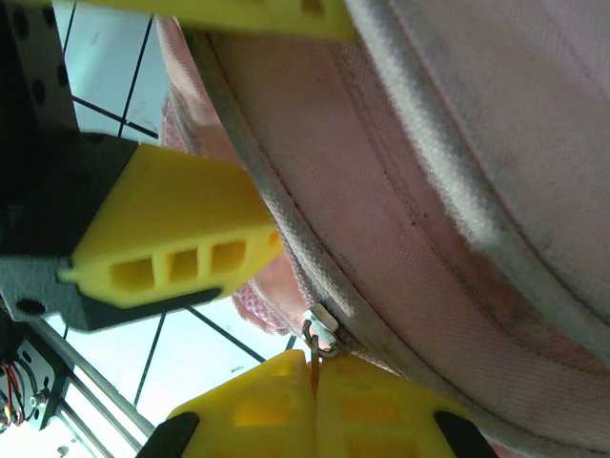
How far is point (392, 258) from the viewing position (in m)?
0.087

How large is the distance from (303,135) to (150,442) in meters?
0.067

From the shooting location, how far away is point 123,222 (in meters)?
0.091

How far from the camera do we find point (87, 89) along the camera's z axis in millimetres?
313

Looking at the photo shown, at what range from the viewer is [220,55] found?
0.088m

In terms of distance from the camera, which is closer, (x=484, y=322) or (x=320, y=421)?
(x=320, y=421)

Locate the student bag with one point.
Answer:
(458, 190)

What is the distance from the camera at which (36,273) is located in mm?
81

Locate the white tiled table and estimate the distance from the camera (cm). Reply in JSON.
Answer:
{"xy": [204, 358], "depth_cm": 25.6}

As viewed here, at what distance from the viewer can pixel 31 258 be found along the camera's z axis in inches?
3.11

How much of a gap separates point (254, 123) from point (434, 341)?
0.064 metres

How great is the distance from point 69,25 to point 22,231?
0.331 meters

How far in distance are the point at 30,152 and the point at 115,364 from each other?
25.2 centimetres

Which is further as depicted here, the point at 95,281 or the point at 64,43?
the point at 64,43

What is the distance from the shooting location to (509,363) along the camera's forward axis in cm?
8.4

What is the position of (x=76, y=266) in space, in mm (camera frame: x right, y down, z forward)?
(-50, 7, 81)

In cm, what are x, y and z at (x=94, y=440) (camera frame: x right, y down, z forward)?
(-17.6, 17.3, 31.2)

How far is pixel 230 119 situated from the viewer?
0.089 meters

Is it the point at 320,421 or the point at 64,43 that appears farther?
the point at 64,43
